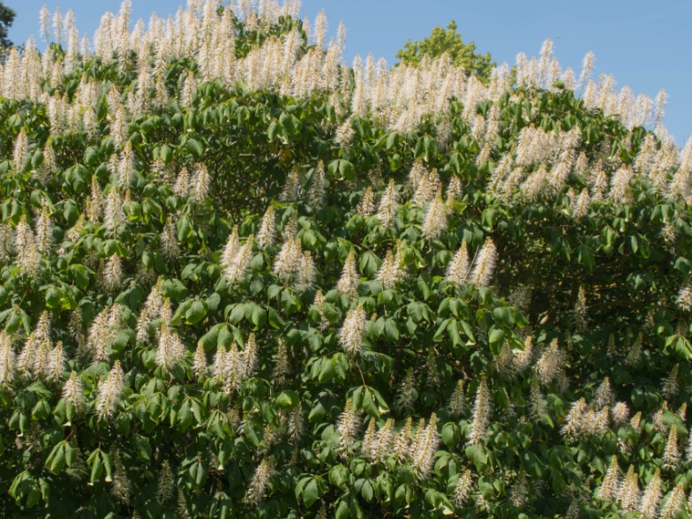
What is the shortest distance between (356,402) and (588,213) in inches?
101

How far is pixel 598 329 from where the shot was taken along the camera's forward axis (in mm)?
7938

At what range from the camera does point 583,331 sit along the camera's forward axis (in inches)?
317

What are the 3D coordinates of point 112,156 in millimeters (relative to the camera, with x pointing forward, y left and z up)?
(6656, 1722, 760)

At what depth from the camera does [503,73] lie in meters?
8.56

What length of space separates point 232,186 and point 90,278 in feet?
5.88

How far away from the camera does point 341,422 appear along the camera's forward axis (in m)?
6.02

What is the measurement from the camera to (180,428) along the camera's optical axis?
18.4ft

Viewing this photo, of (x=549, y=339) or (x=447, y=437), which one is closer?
(x=447, y=437)

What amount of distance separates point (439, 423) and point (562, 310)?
2.36 metres

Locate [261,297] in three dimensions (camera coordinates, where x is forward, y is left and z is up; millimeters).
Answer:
(6173, 571, -253)

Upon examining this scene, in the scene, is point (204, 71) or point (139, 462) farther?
point (204, 71)

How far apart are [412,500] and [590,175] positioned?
3.28m

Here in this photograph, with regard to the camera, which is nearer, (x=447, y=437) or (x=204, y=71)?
(x=447, y=437)

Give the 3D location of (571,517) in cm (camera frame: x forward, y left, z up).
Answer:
(679, -159, -184)

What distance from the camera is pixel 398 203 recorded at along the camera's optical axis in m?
7.01

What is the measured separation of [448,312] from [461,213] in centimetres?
109

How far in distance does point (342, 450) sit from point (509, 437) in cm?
113

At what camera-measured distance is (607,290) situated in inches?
330

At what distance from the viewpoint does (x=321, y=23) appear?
858cm

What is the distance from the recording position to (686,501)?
7.17 metres
